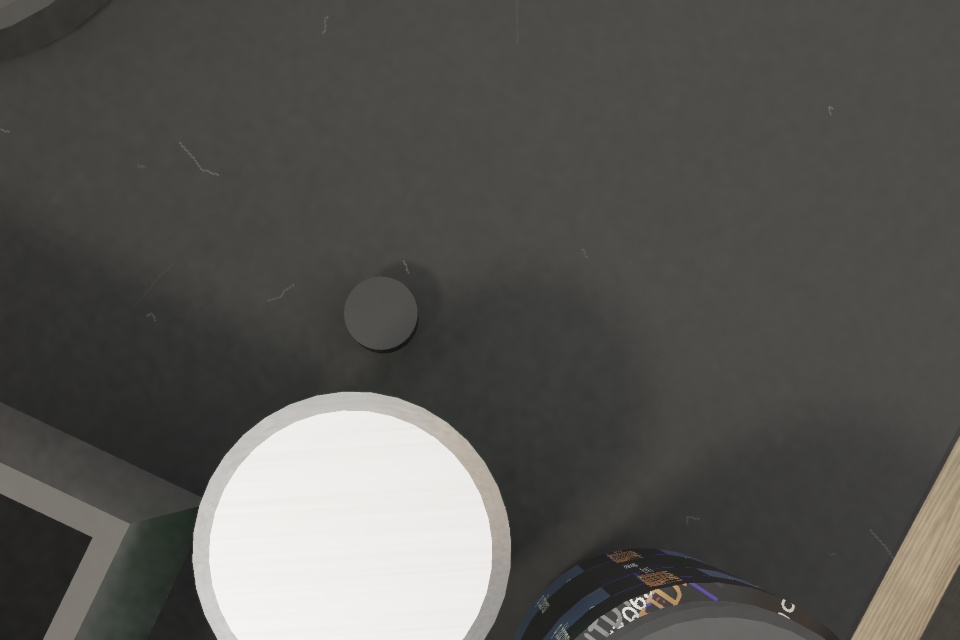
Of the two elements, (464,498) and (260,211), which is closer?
(464,498)

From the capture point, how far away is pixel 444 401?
0.462m

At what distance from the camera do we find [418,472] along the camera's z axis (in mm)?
339

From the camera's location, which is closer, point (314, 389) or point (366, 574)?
point (366, 574)

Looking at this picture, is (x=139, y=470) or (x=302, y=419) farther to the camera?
(x=139, y=470)

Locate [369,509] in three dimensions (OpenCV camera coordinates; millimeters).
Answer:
(-23, 39, 338)

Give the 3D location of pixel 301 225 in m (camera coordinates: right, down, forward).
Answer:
(-0.050, -0.027, 0.465)

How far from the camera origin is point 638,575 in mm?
378

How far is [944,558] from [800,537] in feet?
2.999

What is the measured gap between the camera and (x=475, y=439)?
0.461 metres

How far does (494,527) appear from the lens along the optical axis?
13.36 inches

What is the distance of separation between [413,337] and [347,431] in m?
0.126

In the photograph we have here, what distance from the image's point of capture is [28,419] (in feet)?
1.471

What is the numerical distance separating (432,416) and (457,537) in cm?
2.6

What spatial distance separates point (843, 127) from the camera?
47.0 cm

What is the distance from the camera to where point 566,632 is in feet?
1.175

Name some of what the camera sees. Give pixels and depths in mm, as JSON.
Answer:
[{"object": "can", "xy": [352, 528], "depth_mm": 338}]

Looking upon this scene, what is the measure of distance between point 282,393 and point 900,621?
966 millimetres
